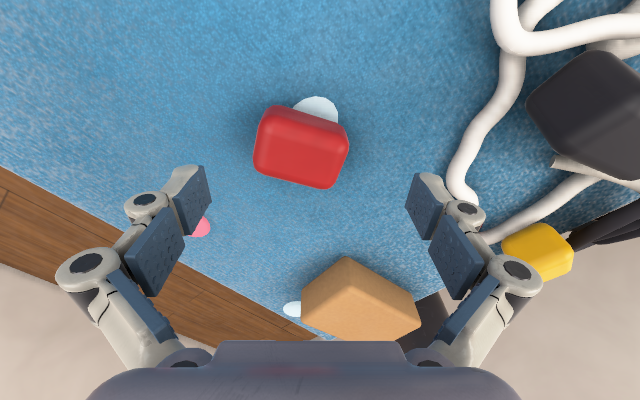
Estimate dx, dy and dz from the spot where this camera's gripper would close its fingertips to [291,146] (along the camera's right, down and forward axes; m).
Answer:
(-0.015, -0.031, 0.047)

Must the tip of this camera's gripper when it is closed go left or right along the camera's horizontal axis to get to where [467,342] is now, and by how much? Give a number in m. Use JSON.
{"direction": "right", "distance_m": 0.044}

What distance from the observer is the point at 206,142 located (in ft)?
0.76

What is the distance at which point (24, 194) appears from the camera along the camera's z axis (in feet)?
3.83

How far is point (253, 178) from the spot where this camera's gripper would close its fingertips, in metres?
0.13

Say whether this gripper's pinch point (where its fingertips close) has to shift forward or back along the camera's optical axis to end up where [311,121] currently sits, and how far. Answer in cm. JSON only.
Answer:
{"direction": "forward", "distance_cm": 5.5}

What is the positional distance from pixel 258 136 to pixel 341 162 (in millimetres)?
64

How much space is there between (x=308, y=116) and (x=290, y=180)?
0.168ft

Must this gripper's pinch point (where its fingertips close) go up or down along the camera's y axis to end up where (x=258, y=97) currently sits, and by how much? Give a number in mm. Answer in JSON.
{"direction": "up", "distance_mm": 75}

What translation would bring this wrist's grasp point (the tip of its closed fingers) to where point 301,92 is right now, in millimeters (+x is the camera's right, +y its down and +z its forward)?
(-10, -78, 69)

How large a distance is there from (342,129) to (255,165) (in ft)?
0.24

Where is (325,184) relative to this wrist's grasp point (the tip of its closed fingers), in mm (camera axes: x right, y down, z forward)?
(9, -5, 68)

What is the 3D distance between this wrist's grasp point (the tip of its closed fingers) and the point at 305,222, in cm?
15.2

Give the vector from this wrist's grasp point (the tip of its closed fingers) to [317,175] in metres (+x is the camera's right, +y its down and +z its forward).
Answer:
(0.003, -0.012, 0.062)

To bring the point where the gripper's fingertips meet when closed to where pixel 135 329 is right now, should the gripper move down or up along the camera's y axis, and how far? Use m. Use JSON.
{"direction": "down", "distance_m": 0.039}

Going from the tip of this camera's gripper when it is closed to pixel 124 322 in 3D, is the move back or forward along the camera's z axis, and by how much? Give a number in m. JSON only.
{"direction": "back", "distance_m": 0.072}

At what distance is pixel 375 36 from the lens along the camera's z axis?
18.7 centimetres

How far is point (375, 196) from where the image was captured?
270mm

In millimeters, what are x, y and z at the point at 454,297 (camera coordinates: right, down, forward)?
(51, 37, 99)

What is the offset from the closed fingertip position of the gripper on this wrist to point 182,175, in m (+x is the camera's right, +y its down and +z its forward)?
(-0.058, -0.004, -0.020)
